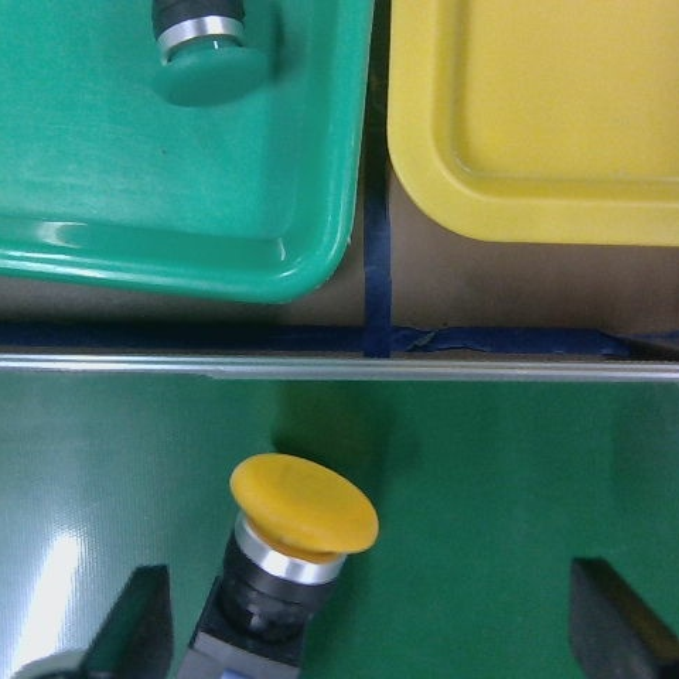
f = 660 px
Prompt: In the wrist-mounted camera's frame, is an up or a down shift needed to point at the yellow tray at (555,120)?
Response: Up

Prompt: Along the gripper's forward direction, how far do the fingertips have left to the yellow tray?
Response: Approx. 8.7 centimeters

Prompt: Check whether the yellow tray lies right of the TCP.
Response: Yes

